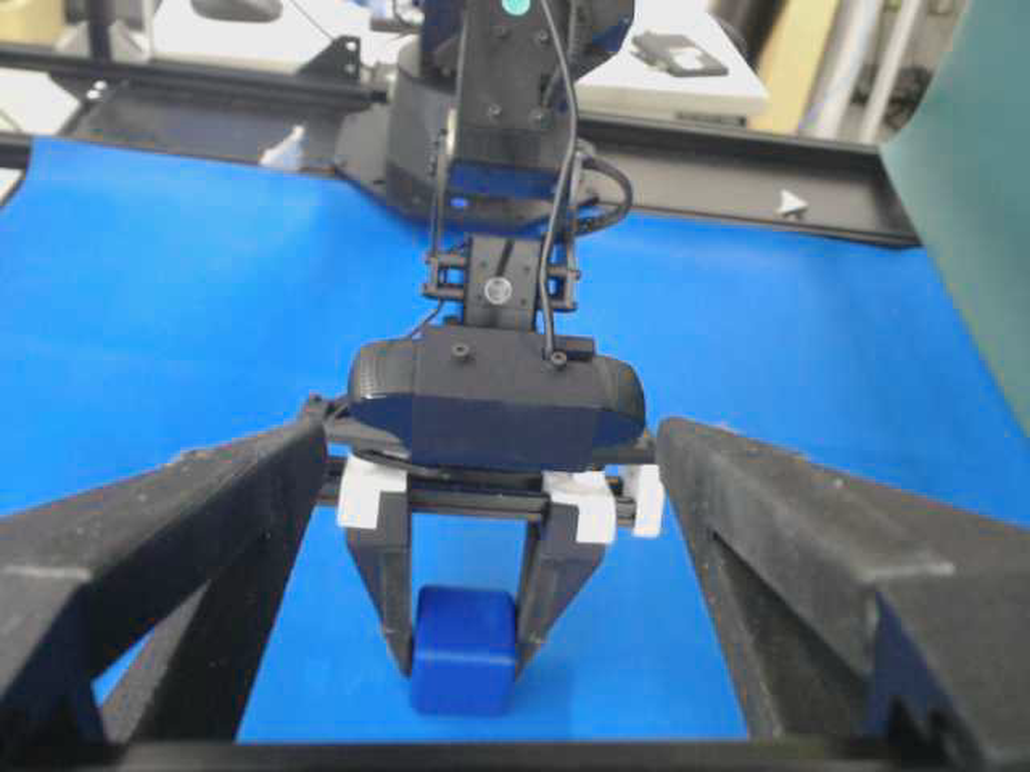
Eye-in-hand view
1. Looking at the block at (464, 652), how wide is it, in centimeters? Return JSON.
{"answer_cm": 4.2}
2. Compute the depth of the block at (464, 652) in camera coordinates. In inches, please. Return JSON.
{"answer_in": 16.2}
